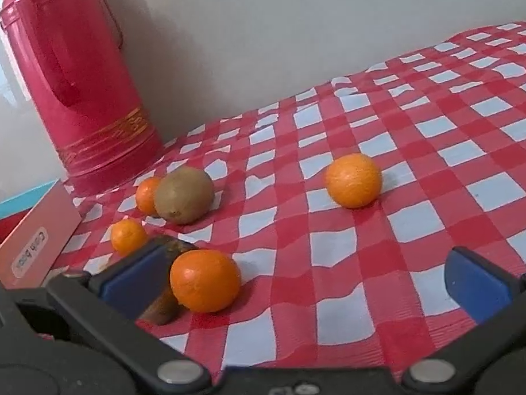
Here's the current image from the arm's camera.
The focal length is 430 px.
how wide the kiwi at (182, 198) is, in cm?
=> Roughly 4.7 centimetres.
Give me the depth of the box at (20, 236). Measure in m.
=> Roughly 0.326 metres.
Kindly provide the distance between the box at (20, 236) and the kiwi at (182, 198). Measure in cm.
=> Roughly 17.0 centimetres.
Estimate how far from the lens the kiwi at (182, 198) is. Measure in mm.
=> Roughly 339 millimetres.
